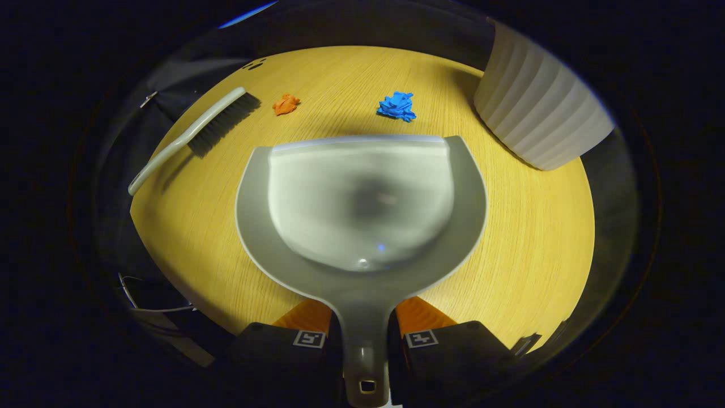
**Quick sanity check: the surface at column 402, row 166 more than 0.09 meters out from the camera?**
yep

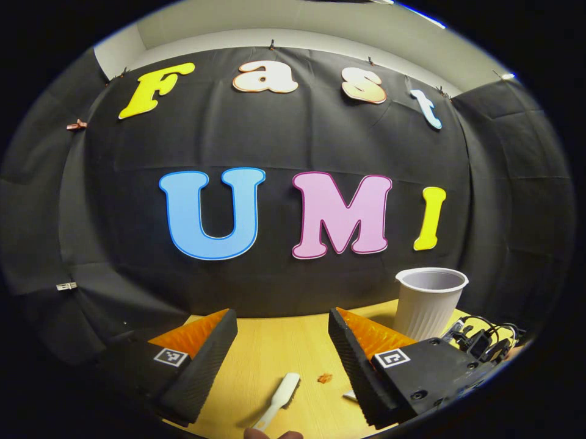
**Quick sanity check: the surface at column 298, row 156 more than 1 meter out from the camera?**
nope

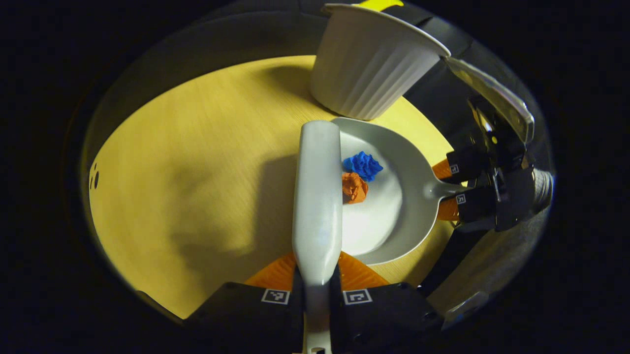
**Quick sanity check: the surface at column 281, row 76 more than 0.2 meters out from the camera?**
yep

